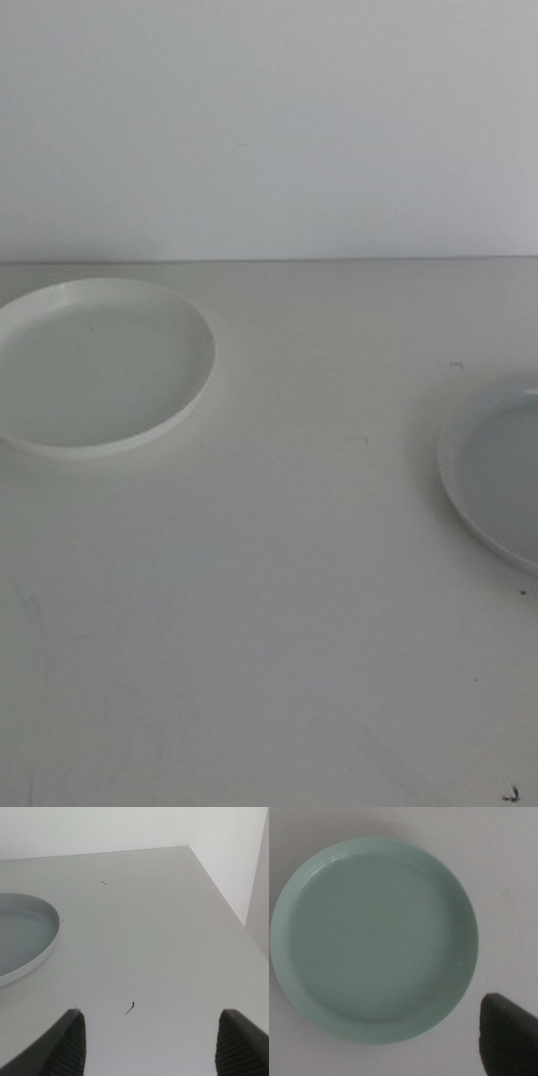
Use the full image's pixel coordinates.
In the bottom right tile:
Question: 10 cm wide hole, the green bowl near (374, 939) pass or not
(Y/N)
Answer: N.

